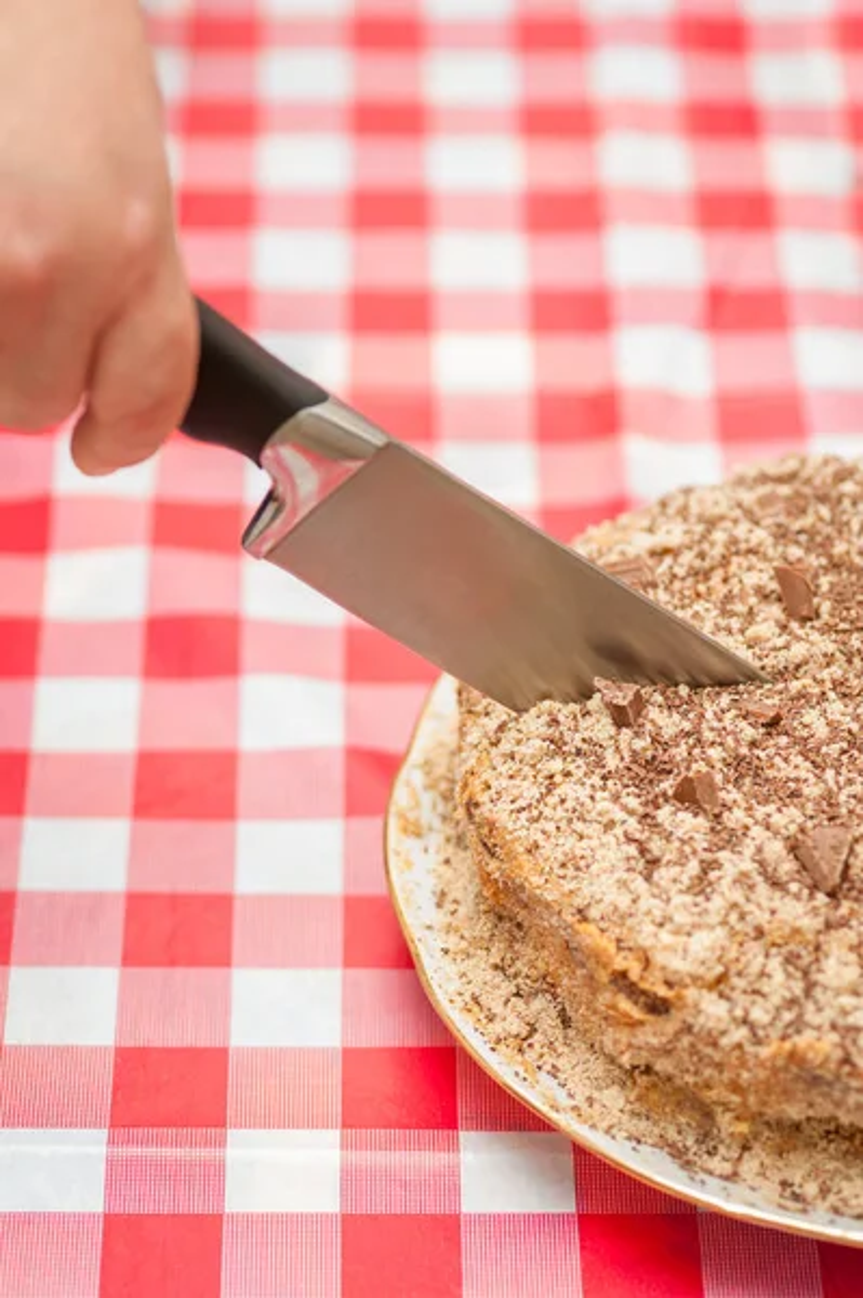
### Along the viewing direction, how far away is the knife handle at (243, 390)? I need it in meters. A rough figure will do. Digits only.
0.67

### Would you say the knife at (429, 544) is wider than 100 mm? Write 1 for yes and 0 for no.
0

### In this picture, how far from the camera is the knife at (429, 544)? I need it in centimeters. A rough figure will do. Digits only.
72

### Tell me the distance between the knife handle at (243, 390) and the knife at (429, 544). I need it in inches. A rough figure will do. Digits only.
3

